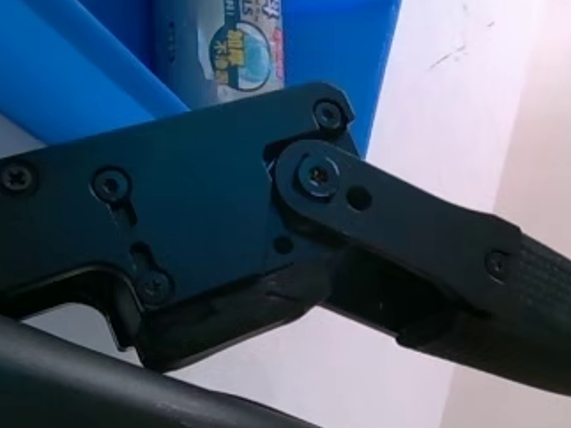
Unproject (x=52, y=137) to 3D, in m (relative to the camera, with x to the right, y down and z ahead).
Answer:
(-0.069, -0.022, 0.219)

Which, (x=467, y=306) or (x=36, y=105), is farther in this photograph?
(x=36, y=105)

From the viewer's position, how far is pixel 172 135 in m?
0.09

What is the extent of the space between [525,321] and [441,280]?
13 millimetres

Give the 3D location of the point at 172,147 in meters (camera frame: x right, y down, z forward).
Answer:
(-0.013, -0.008, 0.088)

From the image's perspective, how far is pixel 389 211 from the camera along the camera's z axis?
90 mm

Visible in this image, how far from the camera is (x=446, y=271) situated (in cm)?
9.0

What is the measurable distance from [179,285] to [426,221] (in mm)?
33

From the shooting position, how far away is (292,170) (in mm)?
88

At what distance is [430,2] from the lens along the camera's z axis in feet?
1.61

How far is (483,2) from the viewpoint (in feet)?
1.91

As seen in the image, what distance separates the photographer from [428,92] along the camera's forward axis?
49.8 centimetres

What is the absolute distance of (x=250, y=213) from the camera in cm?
8.7

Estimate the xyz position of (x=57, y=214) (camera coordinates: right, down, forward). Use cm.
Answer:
(-2.6, 0.0, 8.2)

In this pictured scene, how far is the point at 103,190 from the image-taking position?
0.276ft

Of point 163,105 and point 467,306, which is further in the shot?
point 163,105

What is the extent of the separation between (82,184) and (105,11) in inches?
6.90

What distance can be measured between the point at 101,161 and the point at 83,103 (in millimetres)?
109

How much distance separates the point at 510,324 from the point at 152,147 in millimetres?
51
